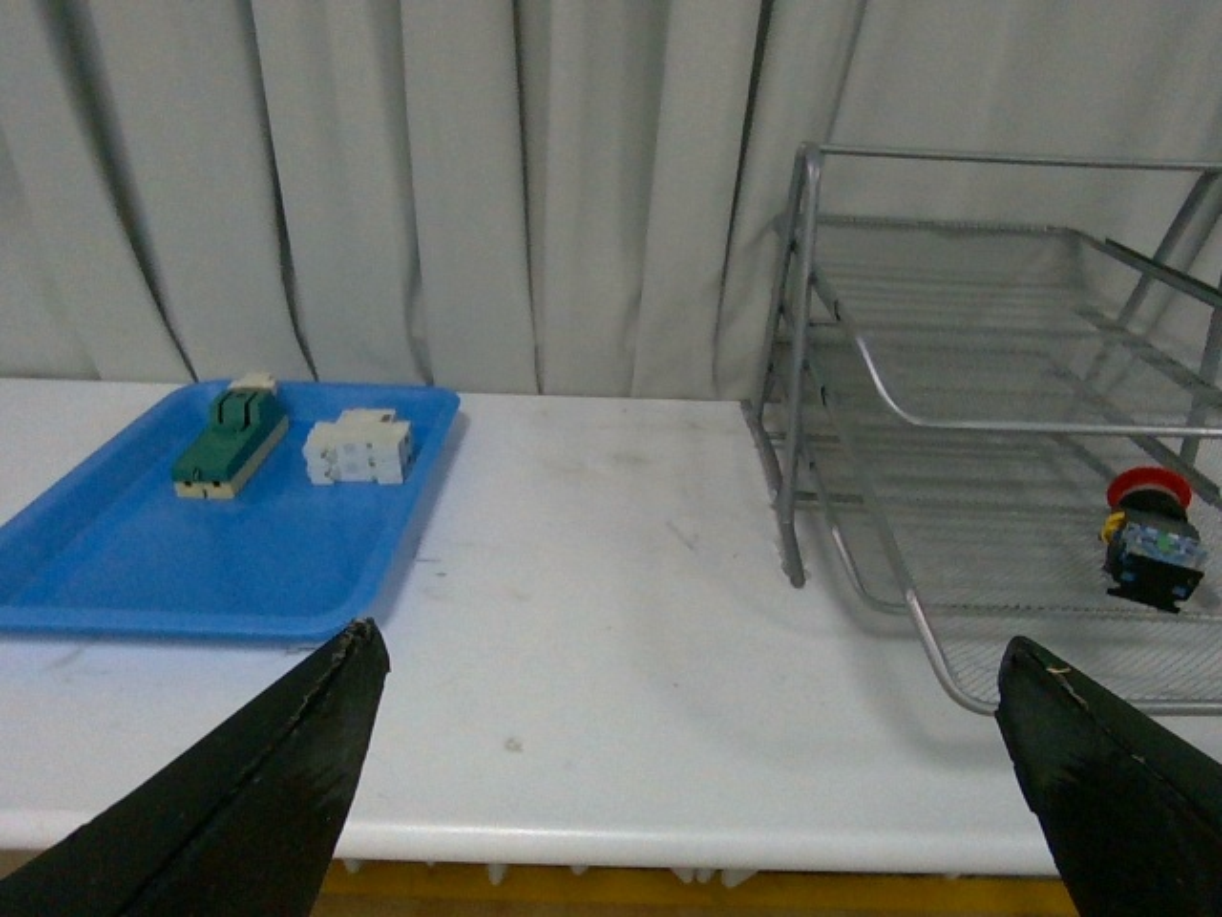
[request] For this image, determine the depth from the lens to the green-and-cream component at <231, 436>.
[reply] Estimated at 63.9 centimeters.
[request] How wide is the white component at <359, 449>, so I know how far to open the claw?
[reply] It measures about 8.6 centimeters.
